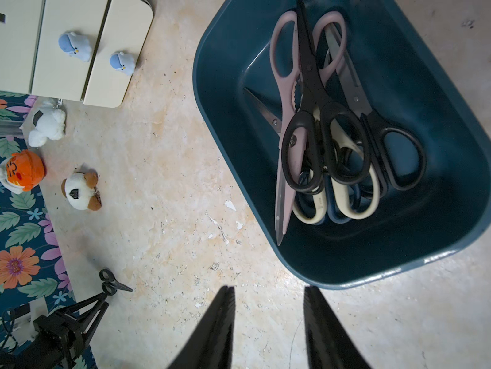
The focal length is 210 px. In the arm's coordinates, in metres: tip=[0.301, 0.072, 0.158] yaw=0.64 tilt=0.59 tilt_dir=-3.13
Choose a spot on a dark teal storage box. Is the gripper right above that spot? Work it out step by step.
Dark teal storage box: at (376, 274)
Spot straight below the gripper: (324, 221)
Offset right in the picture ≈ 0.046 m
Offset up in the picture ≈ -0.020 m
Picture right, in the arm's axes = (cos(yaw), sin(yaw)) = (cos(0.64), sin(0.64)) = (0.802, 0.597)
Picture up, in the arm's axes = (-sin(yaw), cos(yaw)) = (-0.597, 0.802)
Move = offset right * picture right + offset up * picture up = 0.046 * (0.802, 0.597) + (-0.020) * (-0.597, 0.802) = (0.049, 0.011) m
Goal = tip + move = (0.301, 0.072) + (0.049, 0.011) = (0.350, 0.083) m
Distance to move = sqrt(0.049^2 + 0.011^2) = 0.050 m
Lined up (within 0.02 m)? 0.050 >= 0.02, so no
